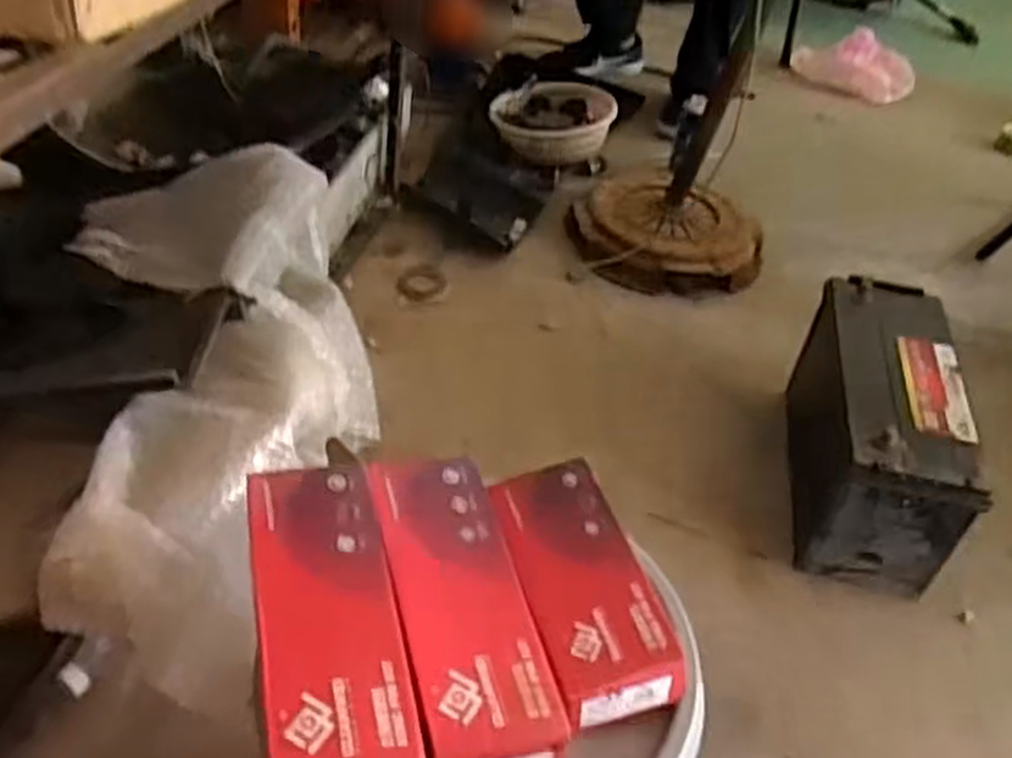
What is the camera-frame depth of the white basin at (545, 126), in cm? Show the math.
Edge pixels: (488, 114), (618, 114)
True size parallel to the image plane ~ 25.8 cm
Size in the image = 618 - 488 = 130 px
Focal length ~ 950 px
Distance from the camera = focal length * true size / size in the image = 950 * 25.8 / 130 = 188.5 cm
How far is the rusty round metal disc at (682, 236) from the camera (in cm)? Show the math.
Edge pixels: (567, 232), (762, 232)
True size parallel to the image plane ~ 35.8 cm
Size in the image = 762 - 567 = 195 px
Distance from the camera = focal length * true size / size in the image = 950 * 35.8 / 195 = 174.4 cm
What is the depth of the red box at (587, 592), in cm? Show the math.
Edge pixels: (545, 466), (636, 713)
True size parallel to the image plane ~ 18.3 cm
Size in the image = sqrt((636 - 545)**2 + (713 - 466)**2) = 263 px
Distance from the camera = focal length * true size / size in the image = 950 * 18.3 / 263 = 66.1 cm
